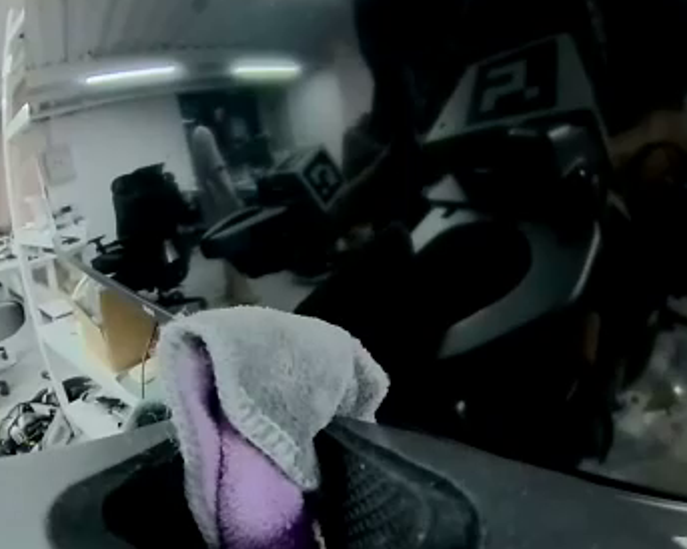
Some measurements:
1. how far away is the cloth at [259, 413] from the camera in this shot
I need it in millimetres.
73 millimetres
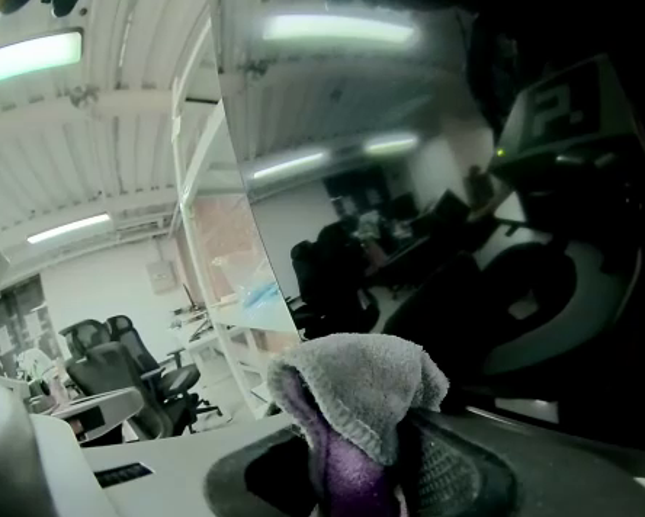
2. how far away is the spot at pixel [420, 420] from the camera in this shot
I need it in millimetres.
66 millimetres
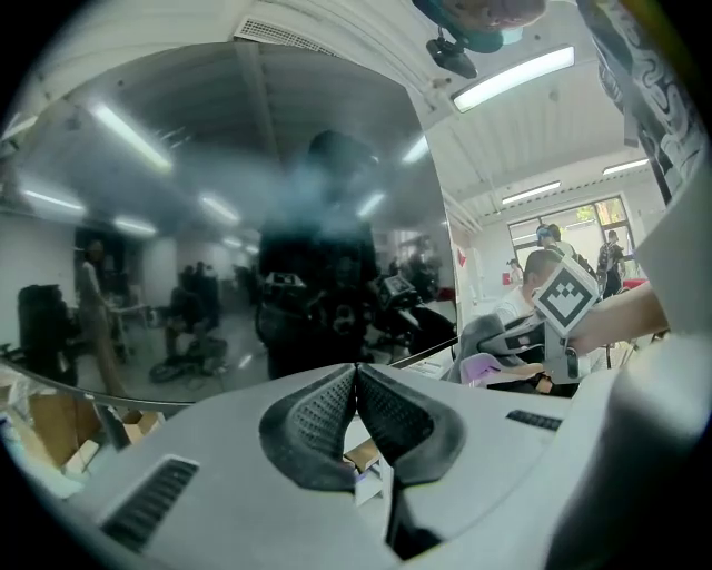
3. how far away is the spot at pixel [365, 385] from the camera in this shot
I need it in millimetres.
93 millimetres
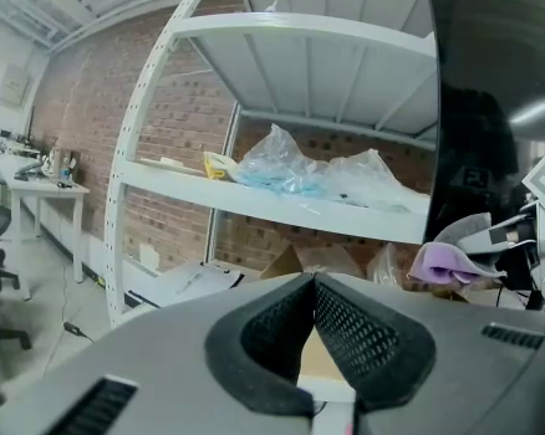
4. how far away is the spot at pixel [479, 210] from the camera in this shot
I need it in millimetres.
193 millimetres
